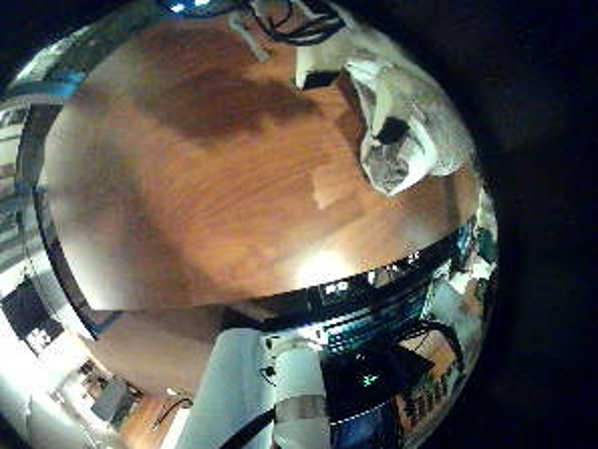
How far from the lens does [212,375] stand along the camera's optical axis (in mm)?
489

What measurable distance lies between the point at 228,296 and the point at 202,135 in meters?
0.208

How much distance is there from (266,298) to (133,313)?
149.0 cm

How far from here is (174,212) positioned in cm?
13.8

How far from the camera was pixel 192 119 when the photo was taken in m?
0.128

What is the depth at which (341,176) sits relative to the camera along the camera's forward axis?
0.179 m

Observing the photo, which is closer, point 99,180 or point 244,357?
point 99,180

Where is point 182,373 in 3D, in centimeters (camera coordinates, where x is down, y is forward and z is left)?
(210.6, 99.3, 136.7)

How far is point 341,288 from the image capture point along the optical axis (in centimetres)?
32.6

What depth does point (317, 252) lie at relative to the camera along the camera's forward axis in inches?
7.42

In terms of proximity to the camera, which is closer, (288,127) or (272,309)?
(288,127)

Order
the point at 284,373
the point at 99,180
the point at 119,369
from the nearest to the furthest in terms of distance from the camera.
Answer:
the point at 99,180 < the point at 284,373 < the point at 119,369

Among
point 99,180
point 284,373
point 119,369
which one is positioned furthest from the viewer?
point 119,369

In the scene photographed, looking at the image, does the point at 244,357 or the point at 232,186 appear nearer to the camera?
the point at 232,186

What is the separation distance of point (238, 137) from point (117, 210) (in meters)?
0.201

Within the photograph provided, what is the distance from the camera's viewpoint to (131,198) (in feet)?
0.382

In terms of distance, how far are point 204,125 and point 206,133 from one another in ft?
0.036

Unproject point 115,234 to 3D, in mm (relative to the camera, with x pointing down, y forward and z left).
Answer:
(1, 112, 264)

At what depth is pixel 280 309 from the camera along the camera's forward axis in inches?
40.03

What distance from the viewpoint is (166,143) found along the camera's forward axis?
123mm

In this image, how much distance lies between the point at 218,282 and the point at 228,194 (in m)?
0.115

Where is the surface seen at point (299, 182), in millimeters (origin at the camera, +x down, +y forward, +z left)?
(-45, 169, -2)

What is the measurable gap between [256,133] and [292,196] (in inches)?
3.05
